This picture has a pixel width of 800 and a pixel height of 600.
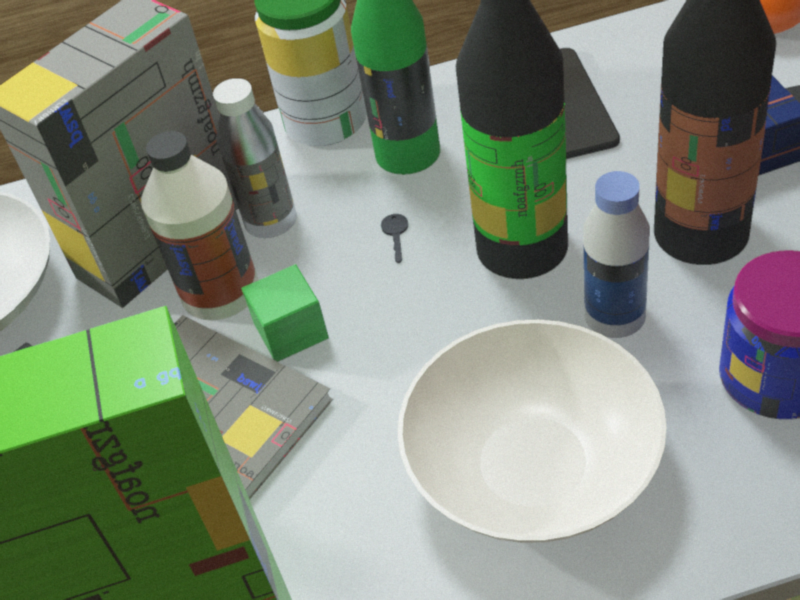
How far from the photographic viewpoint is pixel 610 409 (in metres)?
0.813

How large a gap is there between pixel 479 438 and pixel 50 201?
381mm

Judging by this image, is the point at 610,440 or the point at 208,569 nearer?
the point at 208,569

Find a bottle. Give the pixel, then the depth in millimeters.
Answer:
[253, 161], 931 millimeters

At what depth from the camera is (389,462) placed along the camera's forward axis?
2.718 feet

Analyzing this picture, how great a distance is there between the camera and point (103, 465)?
1.670 feet

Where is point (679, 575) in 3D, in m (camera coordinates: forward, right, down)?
(0.743, 0.180, 0.177)

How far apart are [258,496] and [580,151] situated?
416 millimetres

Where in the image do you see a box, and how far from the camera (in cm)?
[104, 134], 86.6 cm

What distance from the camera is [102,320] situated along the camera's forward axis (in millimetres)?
957

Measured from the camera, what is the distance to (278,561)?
2.583 feet

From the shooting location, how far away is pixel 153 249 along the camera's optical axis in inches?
37.83

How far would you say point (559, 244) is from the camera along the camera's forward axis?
91.7 cm

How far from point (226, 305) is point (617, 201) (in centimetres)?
33.1

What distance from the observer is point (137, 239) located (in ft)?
3.087

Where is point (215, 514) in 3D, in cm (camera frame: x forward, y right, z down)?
(55.9, -8.9, 10.4)

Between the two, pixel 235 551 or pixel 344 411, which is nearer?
pixel 235 551

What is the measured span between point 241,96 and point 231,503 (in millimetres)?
430

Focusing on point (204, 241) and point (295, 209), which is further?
point (295, 209)
